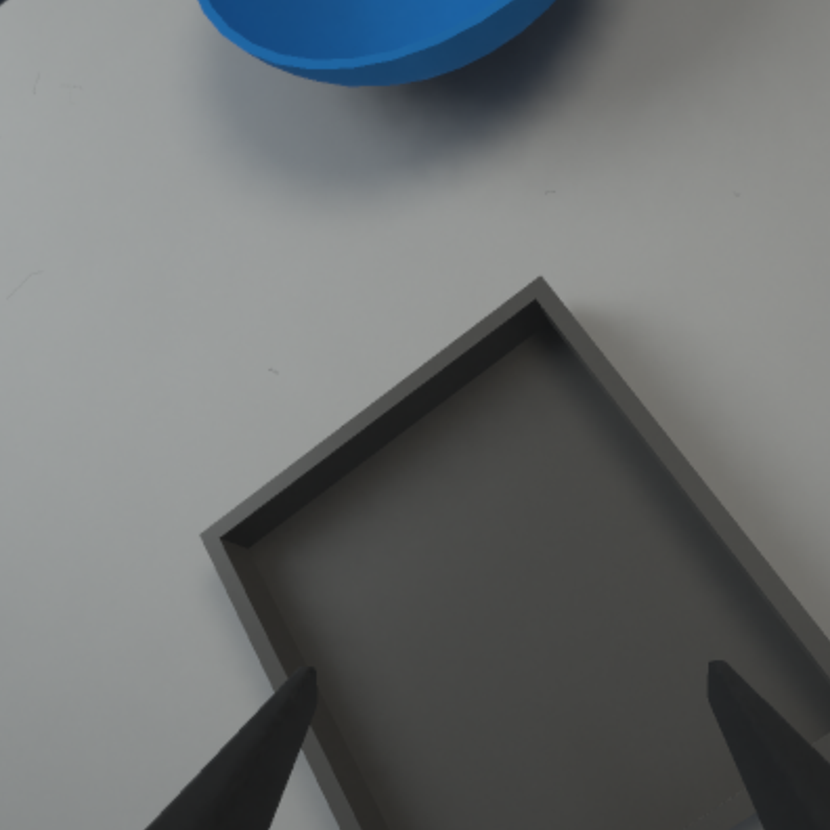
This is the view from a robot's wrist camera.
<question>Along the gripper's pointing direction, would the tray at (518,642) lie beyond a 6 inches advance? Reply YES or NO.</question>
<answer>NO</answer>
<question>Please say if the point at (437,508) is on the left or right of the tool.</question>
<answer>That's left.</answer>
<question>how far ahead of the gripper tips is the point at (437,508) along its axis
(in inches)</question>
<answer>The point at (437,508): 3.6 inches.</answer>
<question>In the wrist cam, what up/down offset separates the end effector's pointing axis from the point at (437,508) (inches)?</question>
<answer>Shift 0.2 inches up to line up.</answer>
